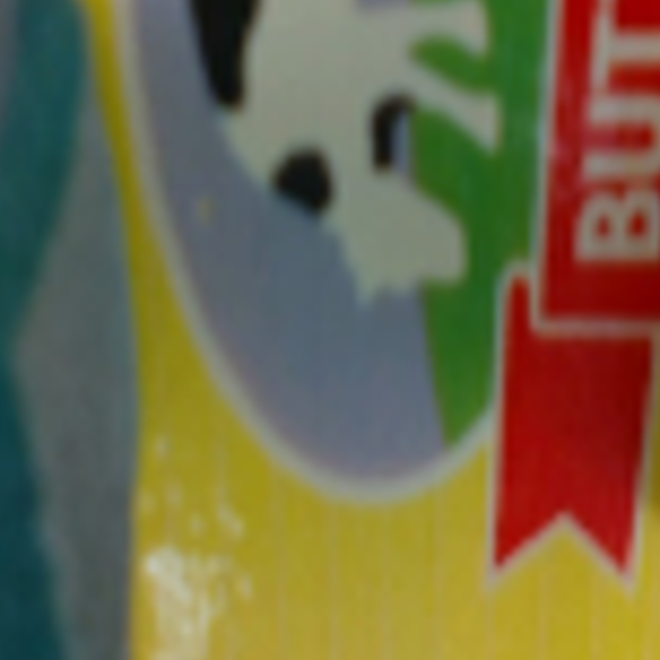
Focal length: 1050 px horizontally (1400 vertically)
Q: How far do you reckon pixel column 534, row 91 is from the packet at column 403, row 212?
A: 1.1 centimetres
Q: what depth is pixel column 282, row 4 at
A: 7.1 centimetres
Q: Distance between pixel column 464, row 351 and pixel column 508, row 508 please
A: 1.2 centimetres
